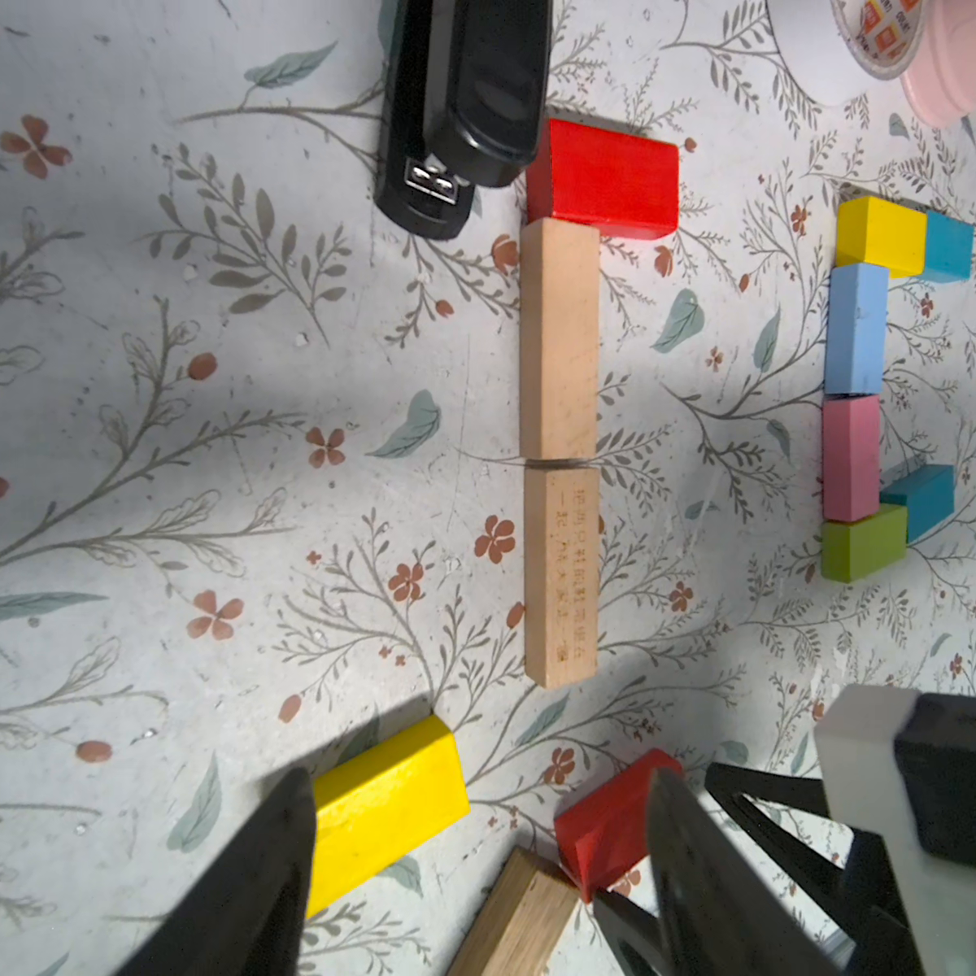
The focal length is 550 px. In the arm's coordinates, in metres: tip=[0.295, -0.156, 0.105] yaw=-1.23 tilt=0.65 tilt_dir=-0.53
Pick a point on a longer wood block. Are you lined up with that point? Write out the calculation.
Longer wood block: pixel (557, 401)
Spot straight below the gripper: (336, 642)
Gap right in the image ~ 0.073 m
Gap up in the image ~ 0.072 m
Image right, in the arm's axes = (cos(yaw), sin(yaw)) = (cos(-1.23), sin(-1.23)) = (0.334, -0.942)
Image up, in the arm's axes = (-sin(yaw), cos(yaw)) = (0.942, 0.334)
Move = gap right * image right + gap up * image up = 0.073 * (0.334, -0.942) + 0.072 * (0.942, 0.334) = (0.092, -0.045) m
Target = tip + move = (0.295, -0.156) + (0.092, -0.045) = (0.387, -0.201) m
Distance to move = sqrt(0.092**2 + (-0.045)**2) = 0.102 m
Lined up (within 0.02 m)? 0.102 >= 0.02, so no
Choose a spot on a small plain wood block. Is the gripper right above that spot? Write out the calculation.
Small plain wood block: pixel (557, 490)
Spot straight below the gripper: (336, 642)
Gap right in the image ~ 0.075 m
Gap up in the image ~ 0.043 m
Image right, in the arm's axes = (cos(yaw), sin(yaw)) = (cos(-1.23), sin(-1.23)) = (0.334, -0.942)
Image up, in the arm's axes = (-sin(yaw), cos(yaw)) = (0.942, 0.334)
Move = gap right * image right + gap up * image up = 0.075 * (0.334, -0.942) + 0.043 * (0.942, 0.334) = (0.066, -0.056) m
Target = tip + move = (0.295, -0.156) + (0.066, -0.056) = (0.361, -0.212) m
Distance to move = sqrt(0.066**2 + (-0.056)**2) = 0.087 m
Lined up (within 0.02 m)? 0.087 >= 0.02, so no
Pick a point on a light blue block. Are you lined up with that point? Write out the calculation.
Light blue block: pixel (856, 302)
Spot straight below the gripper: (336, 642)
Gap right in the image ~ 0.258 m
Gap up in the image ~ 0.123 m
Image right, in the arm's axes = (cos(yaw), sin(yaw)) = (cos(-1.23), sin(-1.23)) = (0.334, -0.942)
Image up, in the arm's axes = (-sin(yaw), cos(yaw)) = (0.942, 0.334)
Move = gap right * image right + gap up * image up = 0.258 * (0.334, -0.942) + 0.123 * (0.942, 0.334) = (0.202, -0.202) m
Target = tip + move = (0.295, -0.156) + (0.202, -0.202) = (0.497, -0.358) m
Distance to move = sqrt(0.202**2 + (-0.202)**2) = 0.286 m
Lined up (within 0.02 m)? 0.286 >= 0.02, so no
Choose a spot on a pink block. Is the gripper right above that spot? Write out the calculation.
Pink block: pixel (850, 415)
Spot straight below the gripper: (336, 642)
Gap right in the image ~ 0.260 m
Gap up in the image ~ 0.071 m
Image right, in the arm's axes = (cos(yaw), sin(yaw)) = (cos(-1.23), sin(-1.23)) = (0.334, -0.942)
Image up, in the arm's axes = (-sin(yaw), cos(yaw)) = (0.942, 0.334)
Move = gap right * image right + gap up * image up = 0.260 * (0.334, -0.942) + 0.071 * (0.942, 0.334) = (0.154, -0.221) m
Target = tip + move = (0.295, -0.156) + (0.154, -0.221) = (0.449, -0.377) m
Distance to move = sqrt(0.154**2 + (-0.221)**2) = 0.269 m
Lined up (within 0.02 m)? 0.269 >= 0.02, so no
